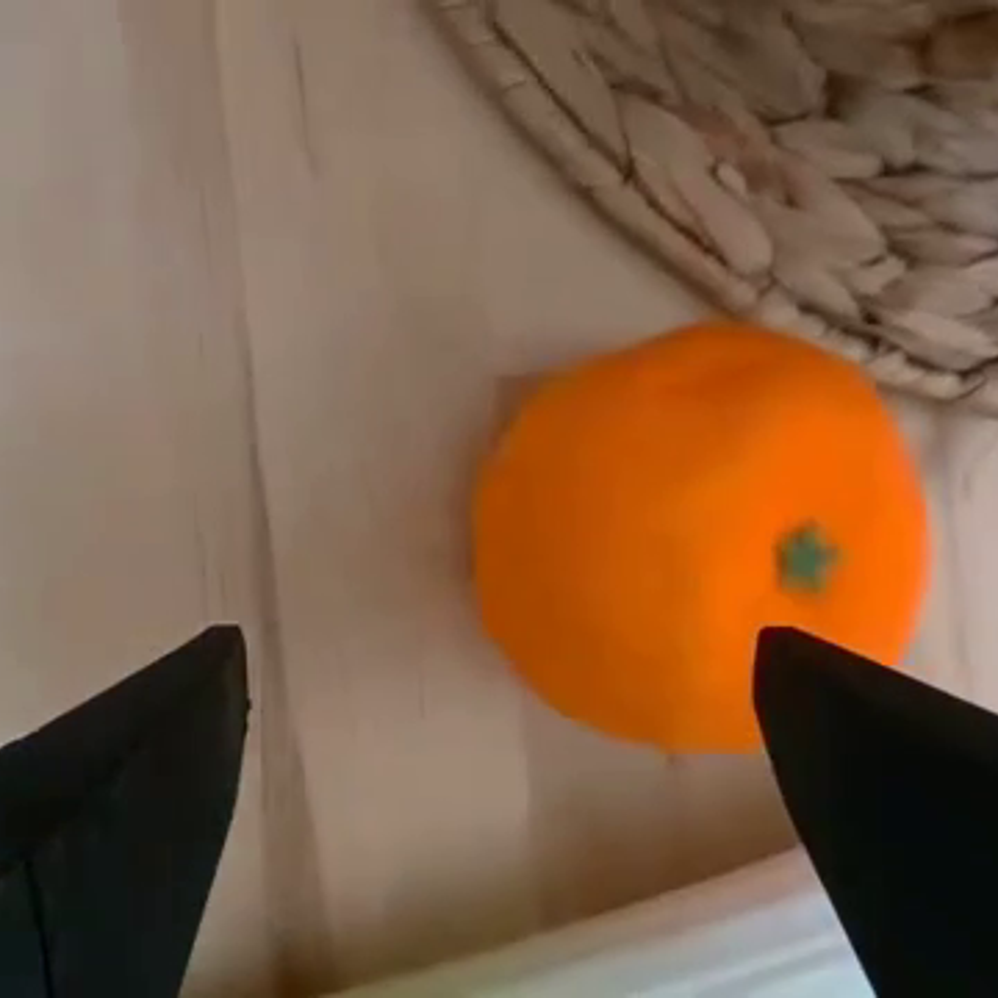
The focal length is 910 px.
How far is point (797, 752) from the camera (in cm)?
9.7
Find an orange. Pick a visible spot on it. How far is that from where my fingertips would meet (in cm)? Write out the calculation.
Where the fingertips would meet: at (522, 658), depth ~ 10.9 cm
Orange: at (699, 500), depth ~ 12.8 cm
Ahead = object depth - fingertip depth = 12.8 - 10.9 = 1.9 cm
Right of the fingertips ~ 2.7 cm
Down from the fingertips ~ -1.9 cm
Straight-line distance = sqrt(ahead**2 + right**2 + down**2) = sqrt(1.9**2 + 2.7**2 + (-1.9)**2) = 3.8 cm
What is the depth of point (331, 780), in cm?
16.6
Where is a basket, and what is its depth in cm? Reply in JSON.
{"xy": [982, 189], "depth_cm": 19.7}
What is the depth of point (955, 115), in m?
0.19
